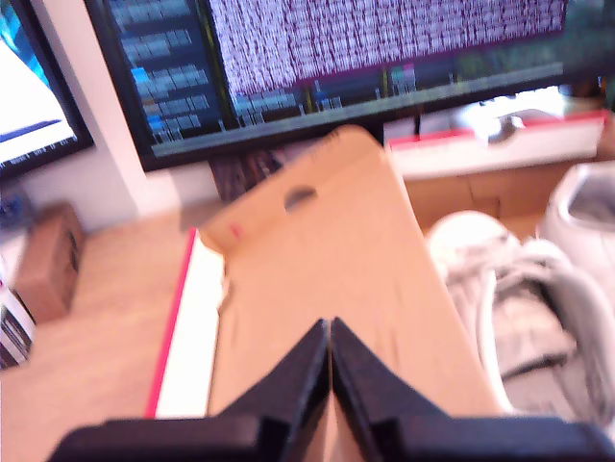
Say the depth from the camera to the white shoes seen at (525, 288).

32.6 centimeters

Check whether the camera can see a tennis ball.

no

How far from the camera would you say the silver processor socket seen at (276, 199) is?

silver processor socket not visible

